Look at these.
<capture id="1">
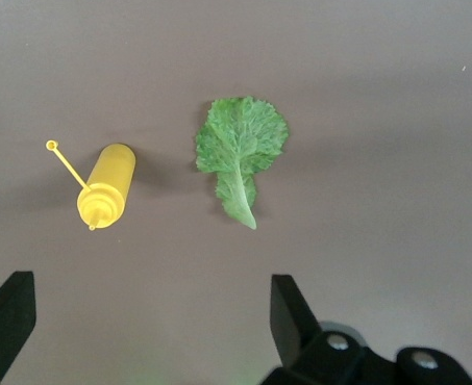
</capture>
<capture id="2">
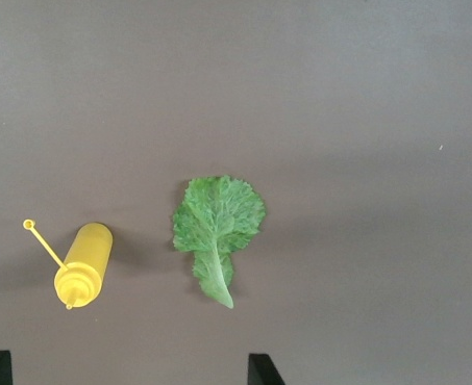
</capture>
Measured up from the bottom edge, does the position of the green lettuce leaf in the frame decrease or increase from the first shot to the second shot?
Decrease.
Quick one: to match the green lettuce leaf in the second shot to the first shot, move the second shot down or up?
Up.
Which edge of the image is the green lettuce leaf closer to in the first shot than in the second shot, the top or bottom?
Top.
